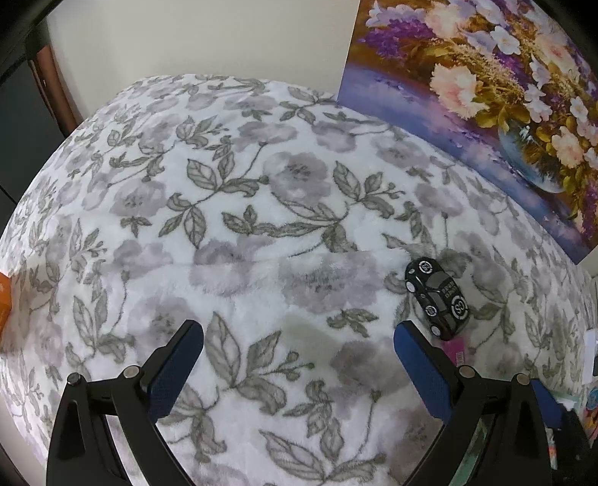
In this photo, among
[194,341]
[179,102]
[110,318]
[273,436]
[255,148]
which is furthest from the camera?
[179,102]

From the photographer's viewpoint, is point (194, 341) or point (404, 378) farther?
point (404, 378)

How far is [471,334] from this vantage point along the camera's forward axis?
0.158 m

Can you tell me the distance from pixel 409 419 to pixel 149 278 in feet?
0.771

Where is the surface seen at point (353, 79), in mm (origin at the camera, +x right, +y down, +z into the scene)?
(74, -224, 257)

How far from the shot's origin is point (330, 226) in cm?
19.6

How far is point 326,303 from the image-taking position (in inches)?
6.56

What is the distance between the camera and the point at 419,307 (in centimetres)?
16.8

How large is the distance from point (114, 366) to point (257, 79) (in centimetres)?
43.2

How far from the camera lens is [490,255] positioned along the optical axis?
0.197 m

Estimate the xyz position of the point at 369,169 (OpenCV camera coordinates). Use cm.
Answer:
(7.5, -7.9, 23.3)

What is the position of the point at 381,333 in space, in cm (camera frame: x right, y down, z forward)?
(6.2, 6.7, 15.8)

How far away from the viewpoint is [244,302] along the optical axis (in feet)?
0.531

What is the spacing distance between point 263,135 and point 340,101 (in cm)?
13.5

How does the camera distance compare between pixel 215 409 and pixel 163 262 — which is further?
pixel 163 262

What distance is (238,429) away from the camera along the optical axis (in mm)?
119

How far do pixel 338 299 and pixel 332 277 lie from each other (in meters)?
0.017

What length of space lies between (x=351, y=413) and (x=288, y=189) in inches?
7.63

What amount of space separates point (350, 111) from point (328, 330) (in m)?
0.284

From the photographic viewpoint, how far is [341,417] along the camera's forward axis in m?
0.128

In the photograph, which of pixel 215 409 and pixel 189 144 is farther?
pixel 189 144

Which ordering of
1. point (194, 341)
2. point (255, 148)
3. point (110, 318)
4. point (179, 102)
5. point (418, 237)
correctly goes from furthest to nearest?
point (179, 102)
point (255, 148)
point (418, 237)
point (110, 318)
point (194, 341)

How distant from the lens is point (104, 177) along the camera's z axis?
0.212 meters
